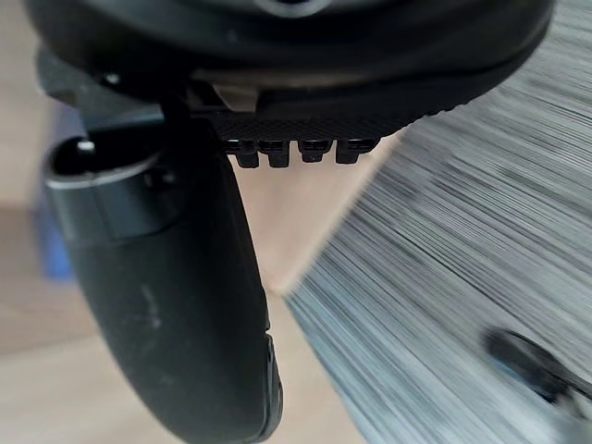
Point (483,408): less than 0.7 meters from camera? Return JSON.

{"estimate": true}

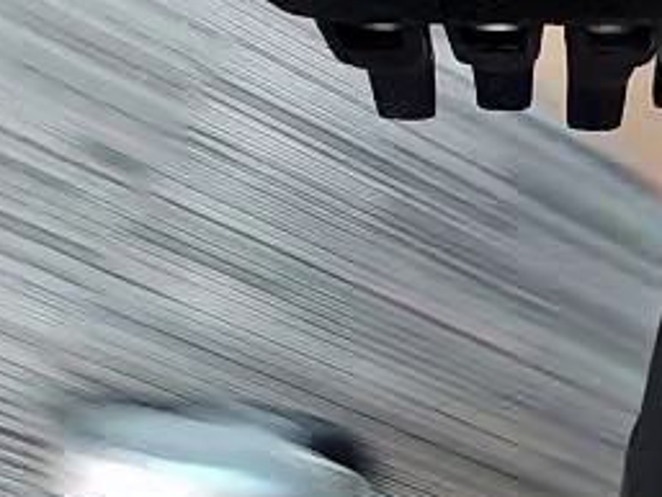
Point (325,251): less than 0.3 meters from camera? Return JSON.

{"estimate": false}

